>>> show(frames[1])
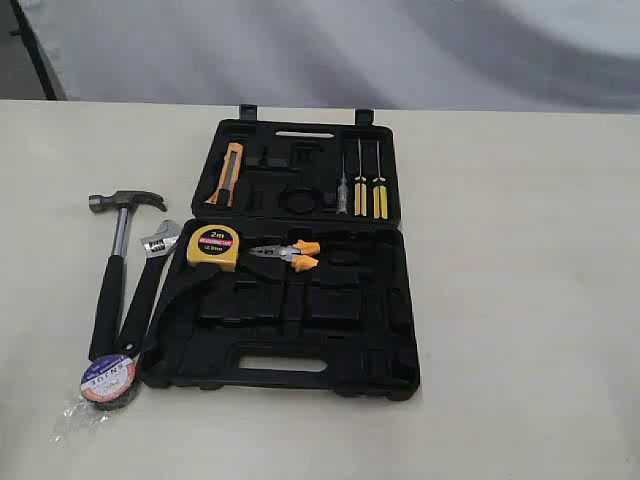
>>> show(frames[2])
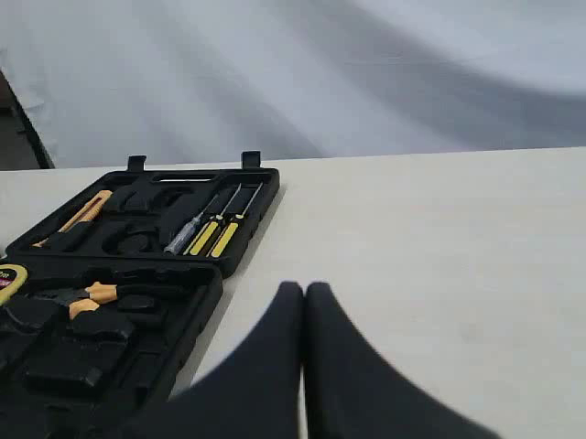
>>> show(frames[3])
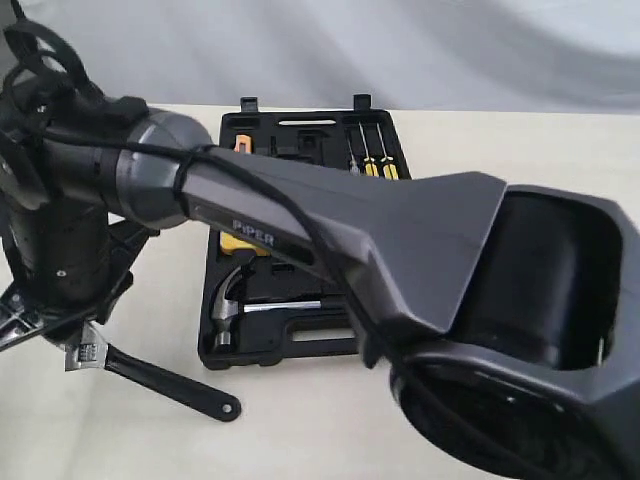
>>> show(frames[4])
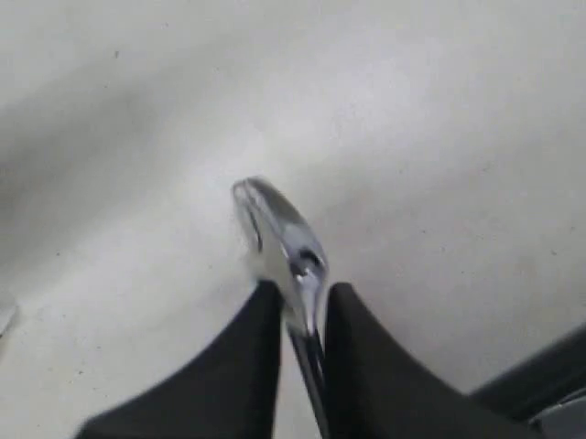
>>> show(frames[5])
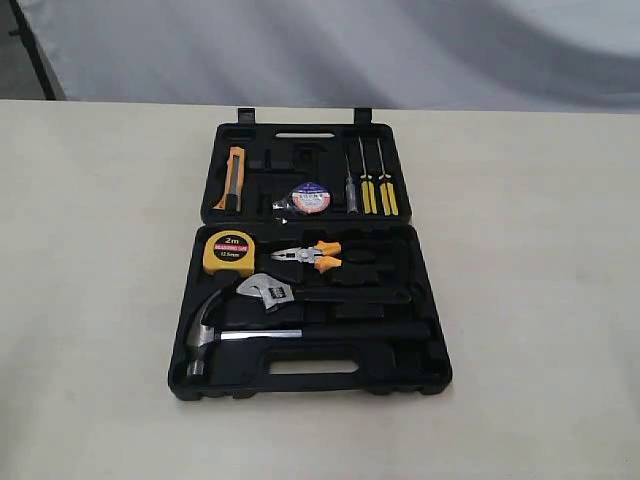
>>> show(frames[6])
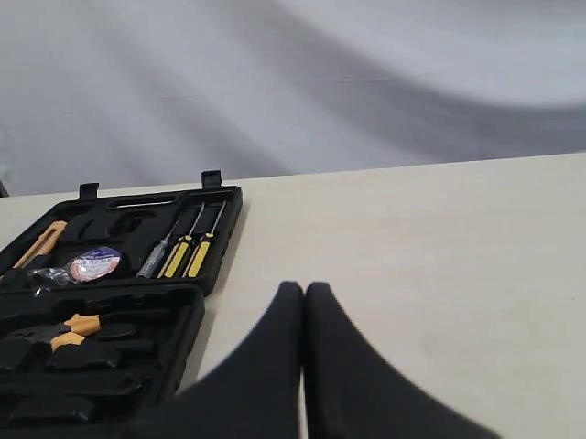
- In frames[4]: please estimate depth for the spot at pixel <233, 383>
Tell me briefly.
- 6.9 cm from the camera.
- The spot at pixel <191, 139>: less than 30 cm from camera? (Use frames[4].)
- Yep.
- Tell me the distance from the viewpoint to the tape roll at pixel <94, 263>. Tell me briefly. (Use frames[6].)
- Roughly 46.7 cm from the viewpoint.
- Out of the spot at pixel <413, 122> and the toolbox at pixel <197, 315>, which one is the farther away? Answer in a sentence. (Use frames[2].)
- That would be the spot at pixel <413, 122>.
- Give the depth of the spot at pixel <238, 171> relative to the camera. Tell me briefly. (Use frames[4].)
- Roughly 20.2 cm from the viewpoint.
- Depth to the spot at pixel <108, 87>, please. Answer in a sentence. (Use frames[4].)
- That's 20.3 cm.
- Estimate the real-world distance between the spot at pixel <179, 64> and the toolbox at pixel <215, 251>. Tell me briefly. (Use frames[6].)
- Straight line: 48.4 cm.
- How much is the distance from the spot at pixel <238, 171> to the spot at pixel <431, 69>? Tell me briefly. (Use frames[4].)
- About 9.4 cm, straight-line.
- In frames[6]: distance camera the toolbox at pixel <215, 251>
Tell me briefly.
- Depth: 47.1 cm.
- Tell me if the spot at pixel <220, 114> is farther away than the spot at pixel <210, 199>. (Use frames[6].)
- Yep.
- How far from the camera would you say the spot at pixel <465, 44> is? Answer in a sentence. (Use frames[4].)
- It's about 18.9 cm away.
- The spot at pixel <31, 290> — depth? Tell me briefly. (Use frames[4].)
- Maybe 21.6 cm.
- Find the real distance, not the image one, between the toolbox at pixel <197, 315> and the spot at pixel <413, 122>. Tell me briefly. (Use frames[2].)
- approx 59.6 cm
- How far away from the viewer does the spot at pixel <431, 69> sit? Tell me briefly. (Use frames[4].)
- About 19.1 cm.
